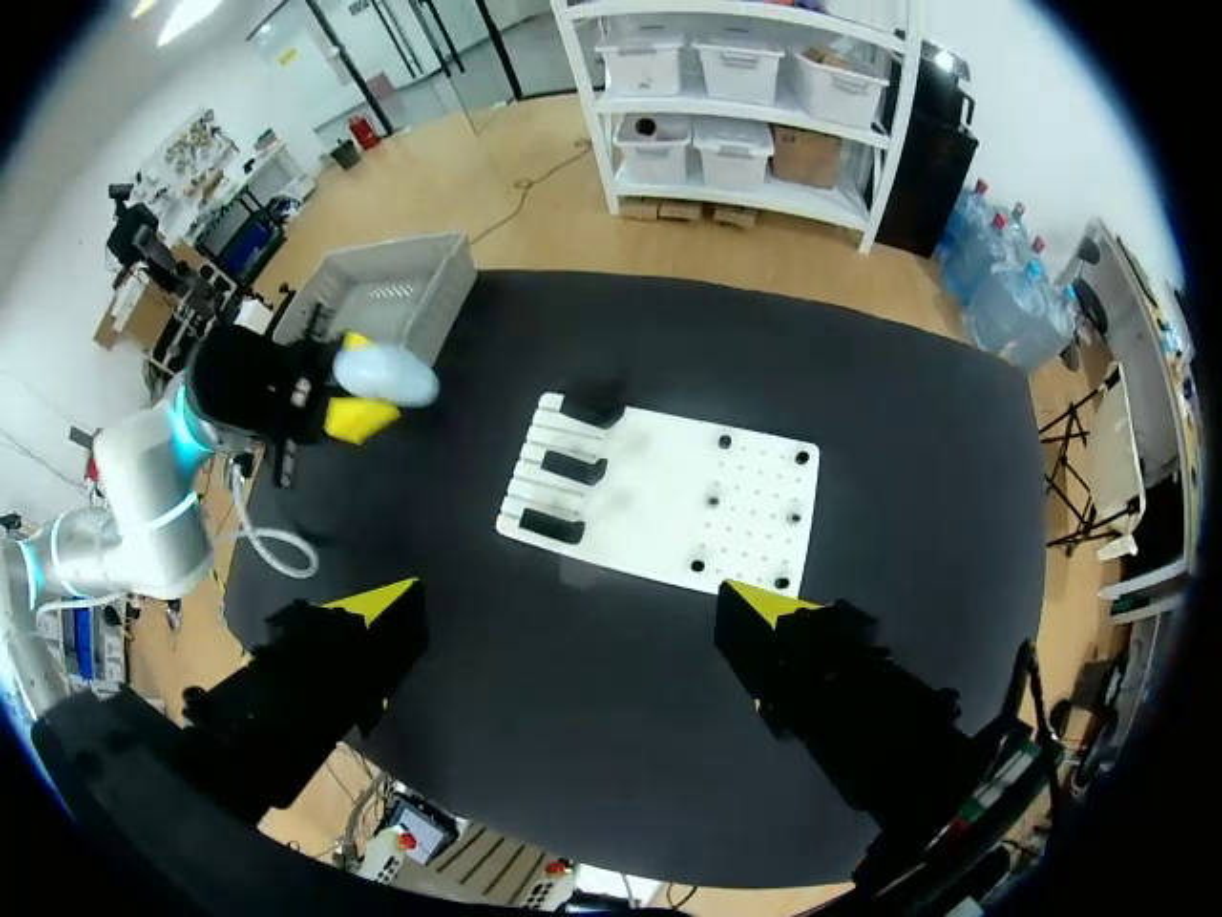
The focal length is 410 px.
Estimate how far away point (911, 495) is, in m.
0.315
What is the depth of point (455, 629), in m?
0.367
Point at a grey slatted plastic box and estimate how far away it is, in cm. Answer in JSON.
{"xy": [392, 293], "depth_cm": 58.7}
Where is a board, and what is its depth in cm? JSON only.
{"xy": [659, 503], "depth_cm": 36.8}
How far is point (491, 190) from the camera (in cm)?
192.2
